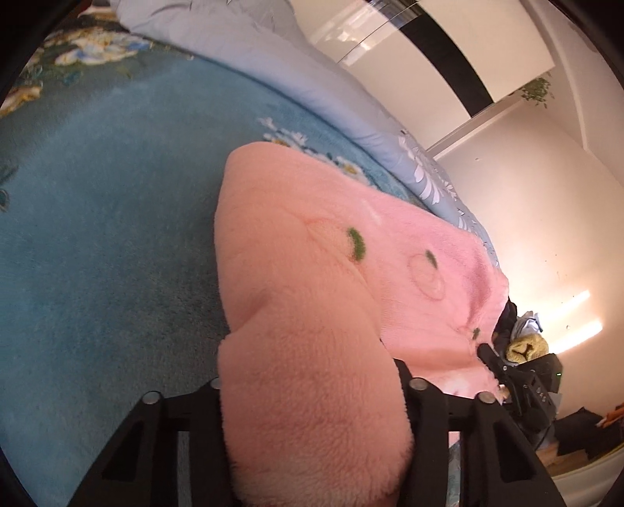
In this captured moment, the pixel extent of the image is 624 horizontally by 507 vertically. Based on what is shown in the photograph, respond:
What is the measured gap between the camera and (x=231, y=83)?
0.890 ft

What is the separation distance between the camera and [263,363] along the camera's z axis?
0.07 m

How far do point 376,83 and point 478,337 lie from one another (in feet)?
5.67

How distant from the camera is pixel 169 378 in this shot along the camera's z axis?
4.06 inches

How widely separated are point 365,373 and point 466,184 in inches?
124.25

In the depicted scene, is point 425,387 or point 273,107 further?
point 273,107

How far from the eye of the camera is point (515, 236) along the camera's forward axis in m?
1.73

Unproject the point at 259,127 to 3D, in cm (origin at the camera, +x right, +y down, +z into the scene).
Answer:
(-7.3, -19.1, 26.4)

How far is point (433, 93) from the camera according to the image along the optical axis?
4.000 feet

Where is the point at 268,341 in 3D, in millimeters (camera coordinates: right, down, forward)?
(-15, 21, 73)

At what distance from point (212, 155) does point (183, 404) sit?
0.684 feet

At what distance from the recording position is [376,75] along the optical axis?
1169 mm

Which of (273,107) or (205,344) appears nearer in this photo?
(205,344)

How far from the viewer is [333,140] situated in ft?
1.28

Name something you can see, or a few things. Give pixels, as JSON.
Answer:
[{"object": "yellow cloth", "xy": [527, 347]}, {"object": "pink fleece garment", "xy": [332, 254]}, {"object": "pale blue daisy quilt", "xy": [273, 59]}, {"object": "teal flowered bed blanket", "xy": [98, 234]}]

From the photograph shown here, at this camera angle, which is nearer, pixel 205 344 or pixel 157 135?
pixel 205 344

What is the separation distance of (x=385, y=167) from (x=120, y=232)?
517mm

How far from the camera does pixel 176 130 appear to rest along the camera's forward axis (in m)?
0.17
